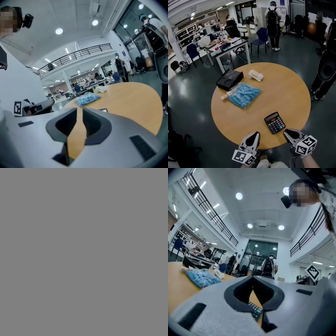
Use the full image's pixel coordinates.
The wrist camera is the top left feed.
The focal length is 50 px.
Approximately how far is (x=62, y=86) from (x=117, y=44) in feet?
21.71

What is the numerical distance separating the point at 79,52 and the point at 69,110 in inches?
179.64

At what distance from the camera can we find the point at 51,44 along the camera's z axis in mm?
2873

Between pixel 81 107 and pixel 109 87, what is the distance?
60.4 cm

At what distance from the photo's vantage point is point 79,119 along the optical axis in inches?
11.97

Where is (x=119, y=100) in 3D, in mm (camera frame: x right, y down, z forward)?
(285, 132, 347)

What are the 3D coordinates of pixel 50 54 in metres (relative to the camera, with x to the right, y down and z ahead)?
(-3.081, -2.848, 3.688)

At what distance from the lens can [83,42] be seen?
3.76 metres

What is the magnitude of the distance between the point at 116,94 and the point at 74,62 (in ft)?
12.33

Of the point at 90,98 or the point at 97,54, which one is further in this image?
the point at 97,54

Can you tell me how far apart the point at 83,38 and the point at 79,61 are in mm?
2378

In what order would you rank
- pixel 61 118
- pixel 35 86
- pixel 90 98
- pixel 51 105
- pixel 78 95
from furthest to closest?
pixel 35 86
pixel 78 95
pixel 90 98
pixel 51 105
pixel 61 118

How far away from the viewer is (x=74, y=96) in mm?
3686

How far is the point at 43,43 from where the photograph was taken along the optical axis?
2486mm

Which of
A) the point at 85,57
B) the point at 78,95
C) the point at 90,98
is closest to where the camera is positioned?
the point at 90,98

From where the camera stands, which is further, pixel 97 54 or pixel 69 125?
pixel 97 54

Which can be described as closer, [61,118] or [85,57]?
[61,118]

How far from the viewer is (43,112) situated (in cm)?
12.7

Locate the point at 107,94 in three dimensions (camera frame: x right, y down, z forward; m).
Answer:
(0.279, 0.121, 0.564)

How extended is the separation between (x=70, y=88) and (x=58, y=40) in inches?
160.78

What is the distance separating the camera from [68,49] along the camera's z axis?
424.3 centimetres

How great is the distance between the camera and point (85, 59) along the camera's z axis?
3.71m

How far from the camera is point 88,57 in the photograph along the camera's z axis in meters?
3.72
